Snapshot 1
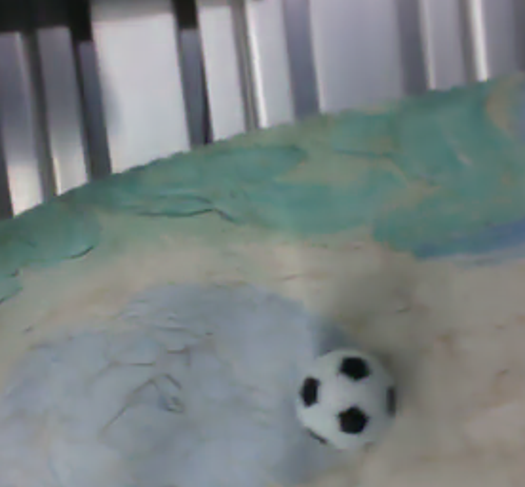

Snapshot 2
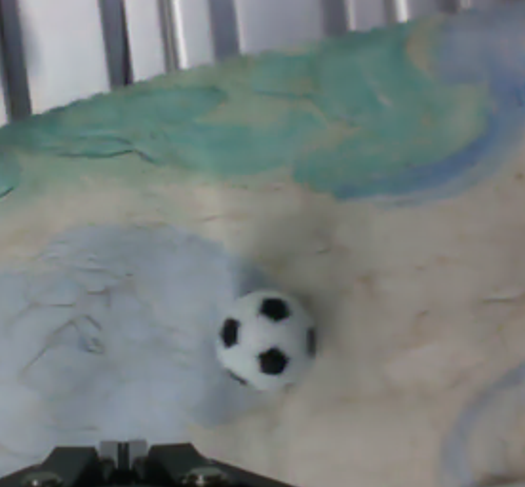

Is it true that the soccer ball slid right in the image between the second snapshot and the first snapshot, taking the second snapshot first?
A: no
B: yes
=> B: yes
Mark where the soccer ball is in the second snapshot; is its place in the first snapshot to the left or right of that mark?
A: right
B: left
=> A: right
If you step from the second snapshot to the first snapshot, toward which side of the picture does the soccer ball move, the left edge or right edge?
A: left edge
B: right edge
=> B: right edge
